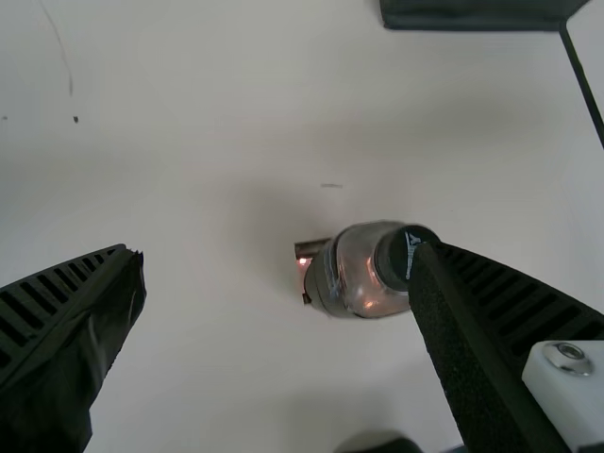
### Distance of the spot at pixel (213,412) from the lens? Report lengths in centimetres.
31.6

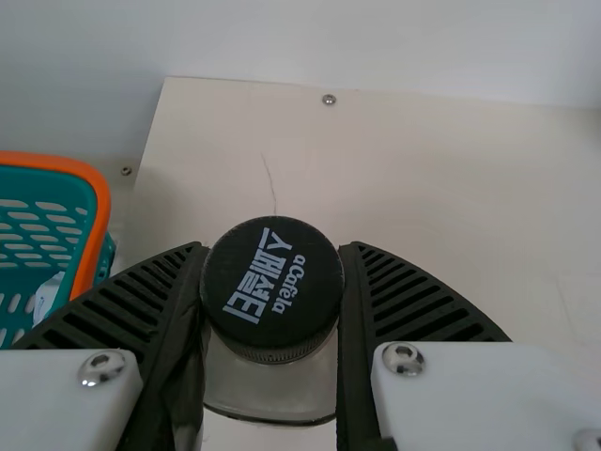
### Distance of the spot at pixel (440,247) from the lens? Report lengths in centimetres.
31.0

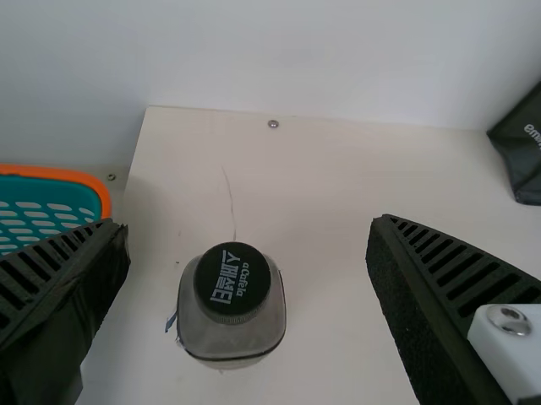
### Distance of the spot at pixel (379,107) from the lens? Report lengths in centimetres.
44.7

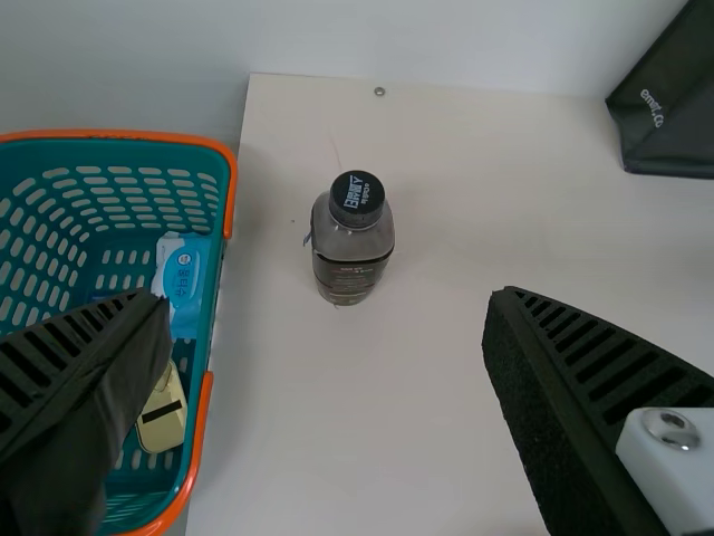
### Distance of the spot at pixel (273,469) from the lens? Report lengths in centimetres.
38.3

